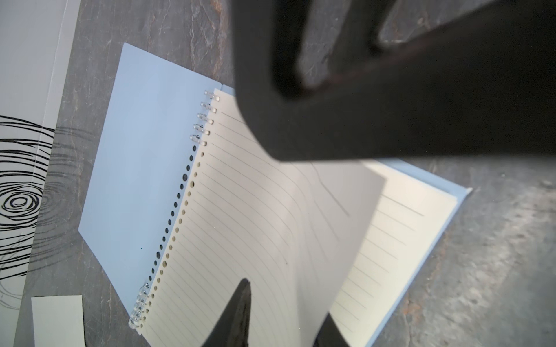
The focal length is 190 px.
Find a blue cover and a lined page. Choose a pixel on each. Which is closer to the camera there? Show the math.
Blue cover: pixel (145, 146), depth ≈ 22.2 cm
Lined page: pixel (273, 222), depth ≈ 15.1 cm
Comparison: 15.1 < 22.2
Answer: lined page
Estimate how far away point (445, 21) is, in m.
0.107
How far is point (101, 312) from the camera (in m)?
0.263
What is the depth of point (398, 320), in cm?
11.4
